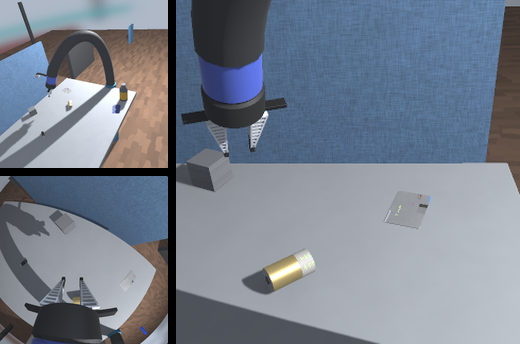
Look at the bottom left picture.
The card lies ahead of the gripper tips, along the gripper axis, by 3.8 in.
From the end effector fingertips to the cube it is 7.0 in.
Lining my fingers up with the plug takes a sideways move of 9.2 in to the left.
The plug has a depth from the camera of 11.3 in.
The lateral shift required before the jaws line up with the card is 9.2 in to the right.
